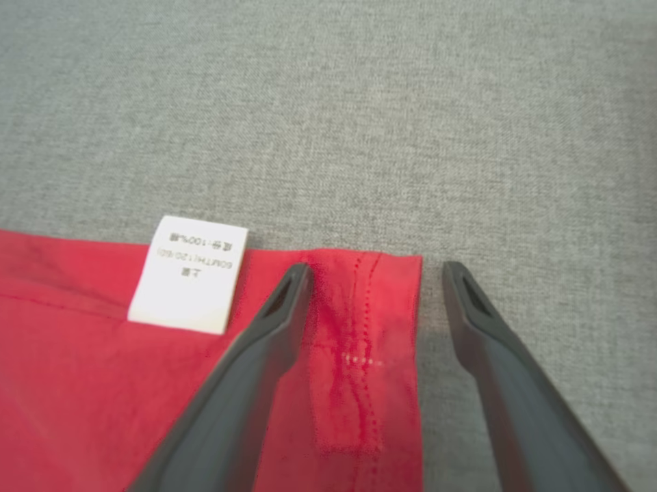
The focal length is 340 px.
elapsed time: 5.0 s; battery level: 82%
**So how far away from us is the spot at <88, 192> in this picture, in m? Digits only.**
0.130

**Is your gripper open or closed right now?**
Your gripper is open, with a gap between its two fingers.

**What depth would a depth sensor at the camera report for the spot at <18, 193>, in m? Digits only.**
0.137

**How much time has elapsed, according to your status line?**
5.0 s

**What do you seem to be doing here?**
Probably picking up or handling red fabric

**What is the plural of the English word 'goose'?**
Geese

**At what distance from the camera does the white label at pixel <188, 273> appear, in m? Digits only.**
0.101

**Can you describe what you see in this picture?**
Two dark gripper fingers are positioned over the edge of a piece of red fabric with a white tag, which lies on a grey textured surface.

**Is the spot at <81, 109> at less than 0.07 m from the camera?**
No

